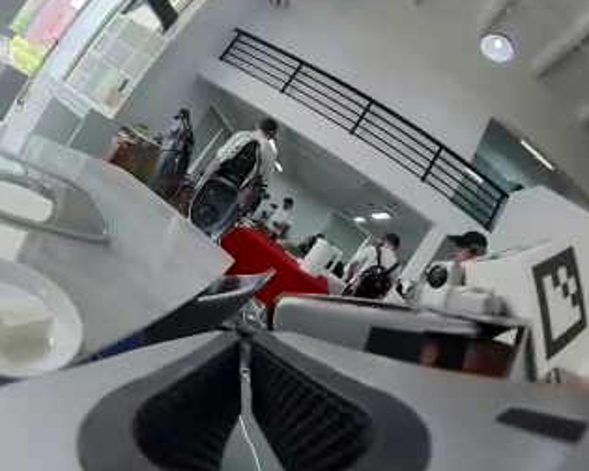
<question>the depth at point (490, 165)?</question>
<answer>~544.3 centimeters.</answer>
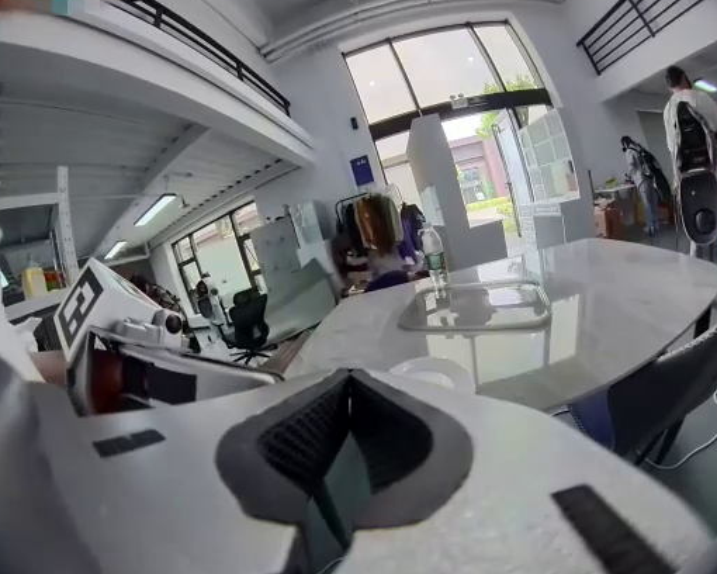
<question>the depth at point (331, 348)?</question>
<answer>~54.4 centimeters.</answer>
